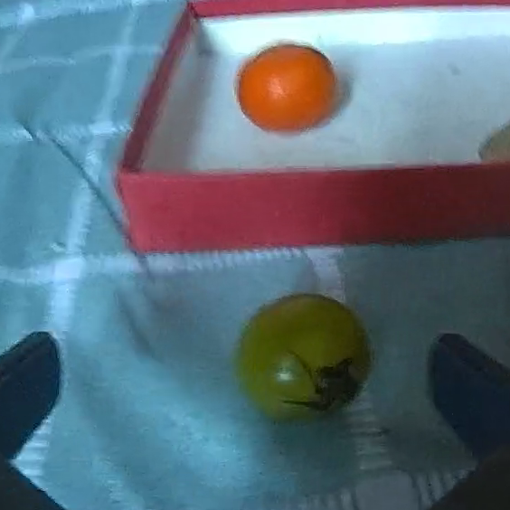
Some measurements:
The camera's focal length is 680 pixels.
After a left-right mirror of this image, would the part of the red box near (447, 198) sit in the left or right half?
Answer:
left
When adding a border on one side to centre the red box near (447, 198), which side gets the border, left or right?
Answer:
right
